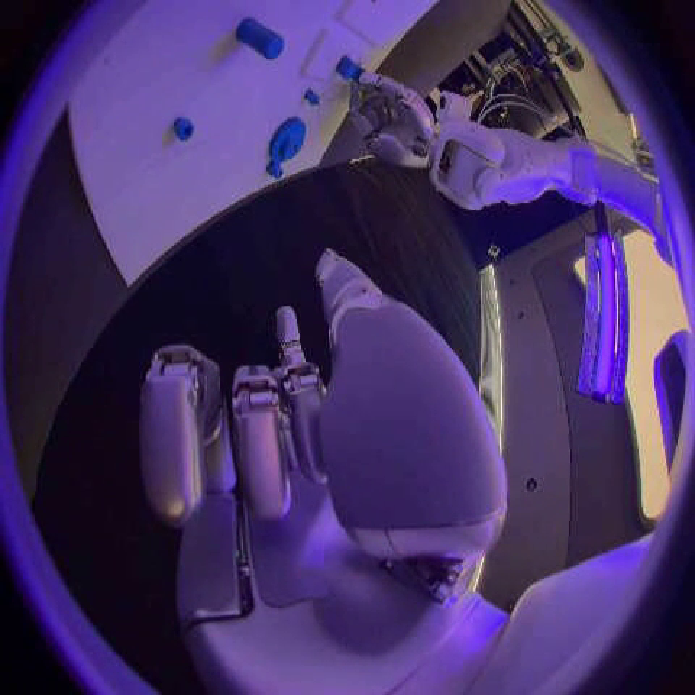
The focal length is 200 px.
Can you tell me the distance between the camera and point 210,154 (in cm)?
13.1

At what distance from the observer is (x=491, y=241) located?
2.12 m

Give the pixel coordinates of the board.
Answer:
[161,87]

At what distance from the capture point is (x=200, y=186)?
15.1 centimetres

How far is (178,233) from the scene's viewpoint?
0.553 ft

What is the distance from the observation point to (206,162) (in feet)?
0.44

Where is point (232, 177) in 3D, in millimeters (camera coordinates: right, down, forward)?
(-139, -171, 185)

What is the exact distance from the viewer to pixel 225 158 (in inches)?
5.99

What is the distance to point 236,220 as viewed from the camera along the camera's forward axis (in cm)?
24.9

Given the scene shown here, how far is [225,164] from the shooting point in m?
0.16
